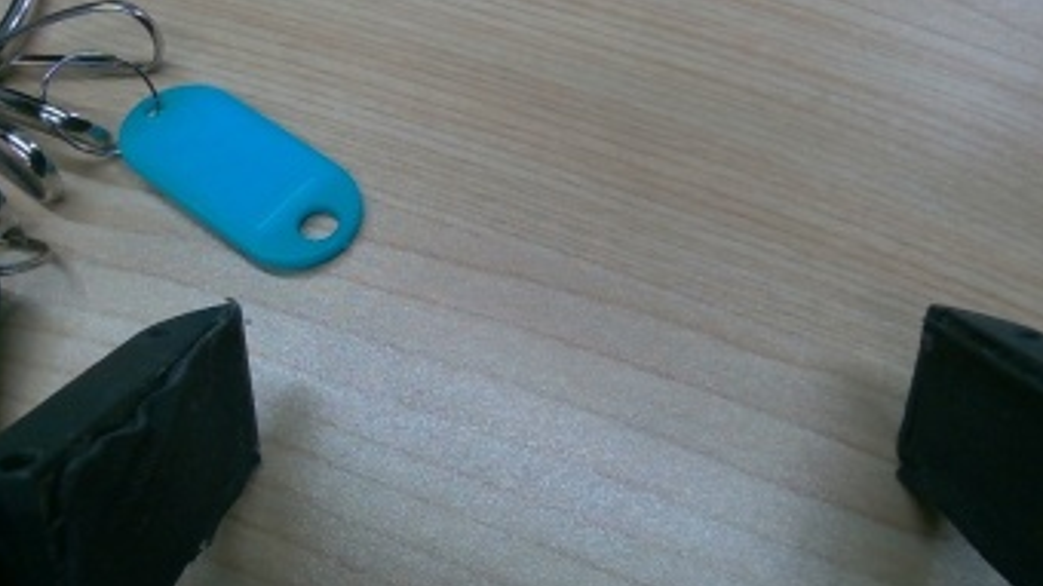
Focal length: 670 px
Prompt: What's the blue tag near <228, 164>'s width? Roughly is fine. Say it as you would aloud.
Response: Twenty-two millimetres

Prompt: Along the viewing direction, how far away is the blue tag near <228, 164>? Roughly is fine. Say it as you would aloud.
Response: One hundred fifteen millimetres

